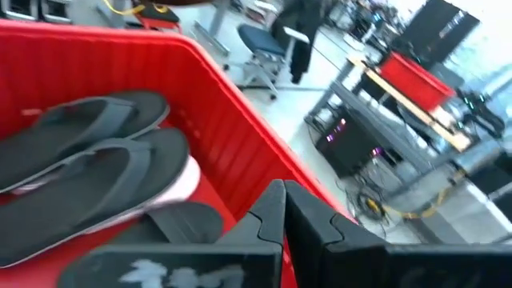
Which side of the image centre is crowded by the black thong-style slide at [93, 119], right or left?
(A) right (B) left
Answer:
B
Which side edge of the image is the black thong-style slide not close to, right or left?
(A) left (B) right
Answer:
B
